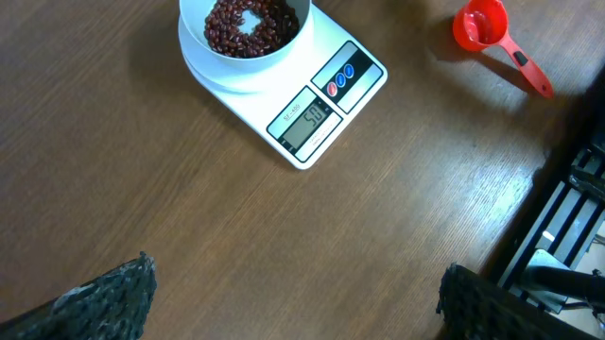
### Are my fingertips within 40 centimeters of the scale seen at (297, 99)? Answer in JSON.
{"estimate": true}

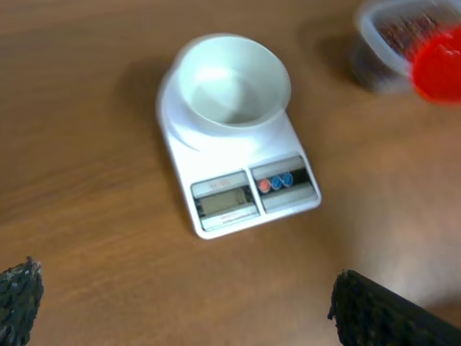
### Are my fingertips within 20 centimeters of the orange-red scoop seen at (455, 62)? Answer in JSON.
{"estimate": false}

